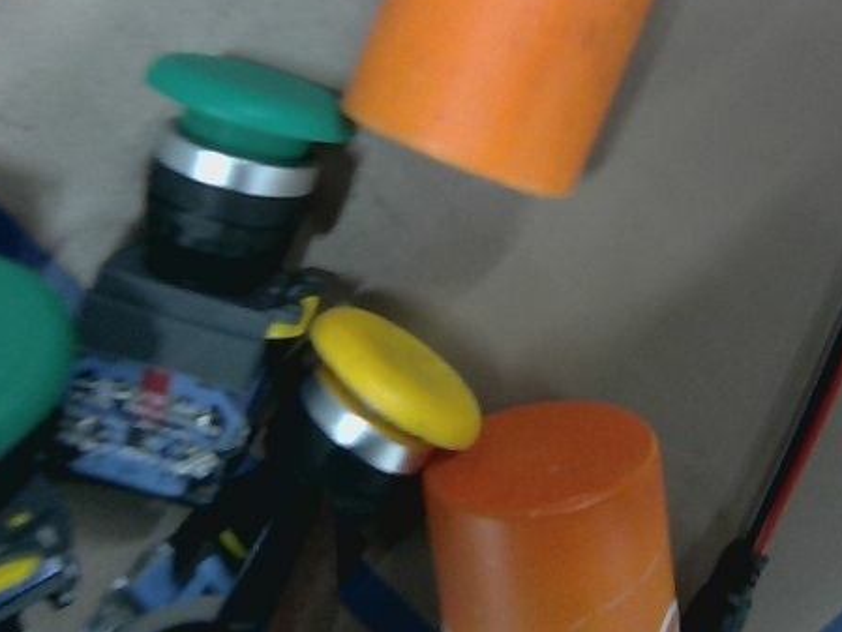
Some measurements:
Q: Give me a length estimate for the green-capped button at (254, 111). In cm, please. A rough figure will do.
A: About 4 cm
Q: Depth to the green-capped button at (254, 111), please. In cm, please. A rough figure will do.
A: About 15 cm
